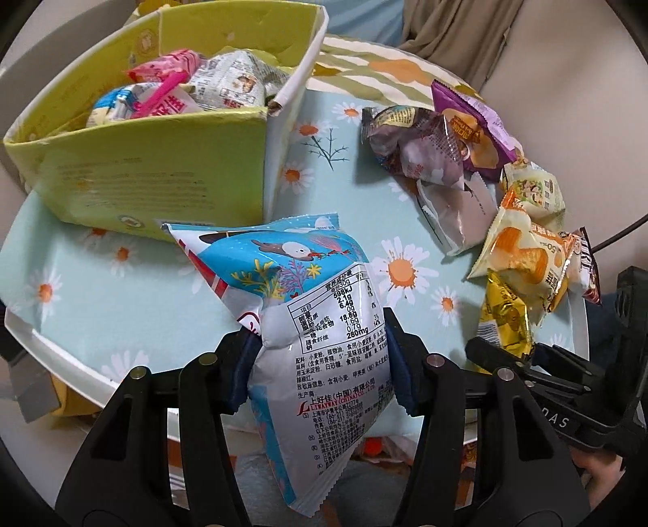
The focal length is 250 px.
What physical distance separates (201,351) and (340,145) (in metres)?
0.24

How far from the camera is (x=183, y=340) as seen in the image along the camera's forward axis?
148 millimetres

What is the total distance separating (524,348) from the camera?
125 millimetres

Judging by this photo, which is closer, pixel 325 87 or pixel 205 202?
pixel 205 202

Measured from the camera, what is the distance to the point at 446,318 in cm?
18.9

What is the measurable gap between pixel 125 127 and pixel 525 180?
369mm

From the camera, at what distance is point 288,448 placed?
7.1cm

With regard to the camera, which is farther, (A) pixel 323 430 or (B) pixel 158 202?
(B) pixel 158 202

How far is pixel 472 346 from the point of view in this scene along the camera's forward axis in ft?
0.50

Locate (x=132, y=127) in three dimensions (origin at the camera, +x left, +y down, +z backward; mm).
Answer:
(78, -49, -71)

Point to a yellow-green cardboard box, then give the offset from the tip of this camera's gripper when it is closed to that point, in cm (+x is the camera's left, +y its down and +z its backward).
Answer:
(162, 178), offset (7.9, -6.9, 2.9)

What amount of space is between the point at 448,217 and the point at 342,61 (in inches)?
33.49

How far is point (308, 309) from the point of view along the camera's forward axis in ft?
0.27

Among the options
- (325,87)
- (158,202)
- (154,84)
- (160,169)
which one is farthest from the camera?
(325,87)

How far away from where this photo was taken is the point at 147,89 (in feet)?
0.47

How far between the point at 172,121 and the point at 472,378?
5.71 inches

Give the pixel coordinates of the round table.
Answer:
(101, 276)

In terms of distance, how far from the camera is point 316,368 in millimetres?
78

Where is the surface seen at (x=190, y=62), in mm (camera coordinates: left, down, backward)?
(147, -207, -190)
